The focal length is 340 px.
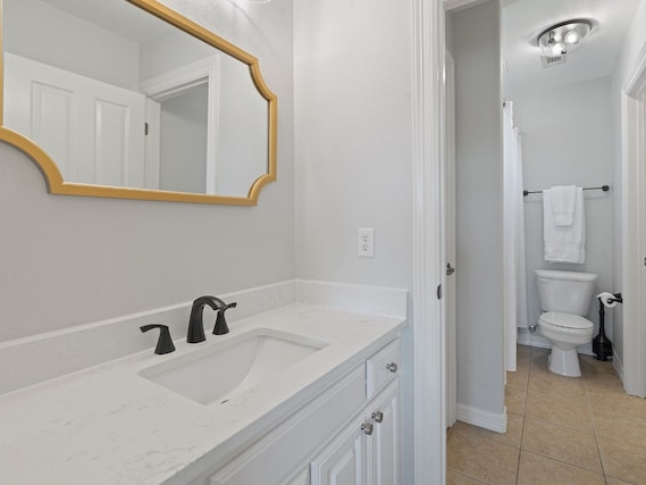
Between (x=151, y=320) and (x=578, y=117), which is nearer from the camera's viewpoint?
(x=151, y=320)

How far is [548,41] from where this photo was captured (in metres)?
2.37

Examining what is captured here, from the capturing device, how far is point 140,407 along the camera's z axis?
696 mm

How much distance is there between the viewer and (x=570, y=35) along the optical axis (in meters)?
2.27

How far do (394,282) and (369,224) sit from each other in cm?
25

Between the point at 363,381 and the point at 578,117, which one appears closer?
the point at 363,381

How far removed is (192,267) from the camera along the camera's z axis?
3.81 feet

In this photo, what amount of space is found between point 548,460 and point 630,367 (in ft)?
3.88

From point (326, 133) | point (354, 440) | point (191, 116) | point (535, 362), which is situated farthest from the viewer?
point (535, 362)

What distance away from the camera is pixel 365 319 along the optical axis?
1262mm

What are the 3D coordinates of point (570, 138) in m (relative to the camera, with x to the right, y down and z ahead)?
(2.32, -0.98, 3.06)

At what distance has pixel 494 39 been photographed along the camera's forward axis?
74.7 inches

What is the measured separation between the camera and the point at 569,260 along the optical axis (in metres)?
2.98

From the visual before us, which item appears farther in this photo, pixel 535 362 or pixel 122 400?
pixel 535 362

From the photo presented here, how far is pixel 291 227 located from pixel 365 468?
3.18ft

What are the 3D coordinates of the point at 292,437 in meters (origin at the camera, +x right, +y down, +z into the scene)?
(-0.06, 0.42, 0.73)

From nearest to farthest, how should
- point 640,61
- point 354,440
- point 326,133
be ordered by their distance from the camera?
point 354,440, point 326,133, point 640,61

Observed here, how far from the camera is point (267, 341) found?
3.91 feet

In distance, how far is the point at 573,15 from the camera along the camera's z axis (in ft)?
7.01

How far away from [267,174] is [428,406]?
1117 mm

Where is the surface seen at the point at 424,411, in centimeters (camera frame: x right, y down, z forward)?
(38, 64, 126)

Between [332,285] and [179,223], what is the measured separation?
65cm

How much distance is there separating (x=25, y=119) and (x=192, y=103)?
478 mm
